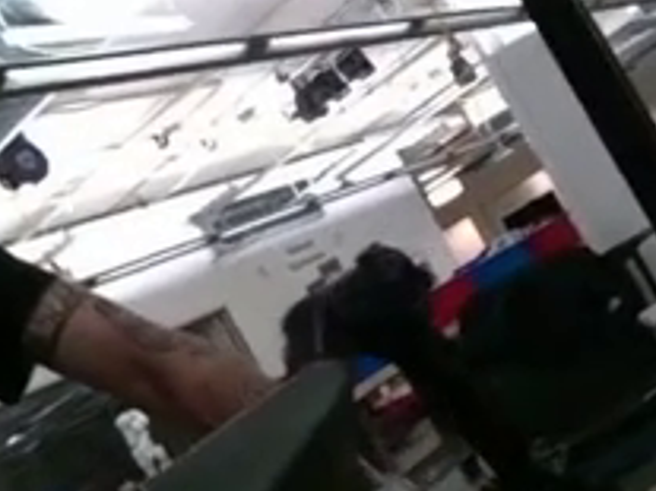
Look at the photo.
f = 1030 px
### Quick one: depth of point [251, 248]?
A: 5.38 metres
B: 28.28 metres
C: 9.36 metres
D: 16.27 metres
A

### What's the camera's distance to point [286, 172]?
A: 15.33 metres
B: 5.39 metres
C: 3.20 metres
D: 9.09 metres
B

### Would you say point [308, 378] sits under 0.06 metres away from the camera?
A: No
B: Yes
A

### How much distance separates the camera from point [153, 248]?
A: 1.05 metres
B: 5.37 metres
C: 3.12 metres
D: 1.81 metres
B

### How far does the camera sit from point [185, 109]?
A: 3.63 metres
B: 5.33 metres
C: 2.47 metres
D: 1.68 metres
B

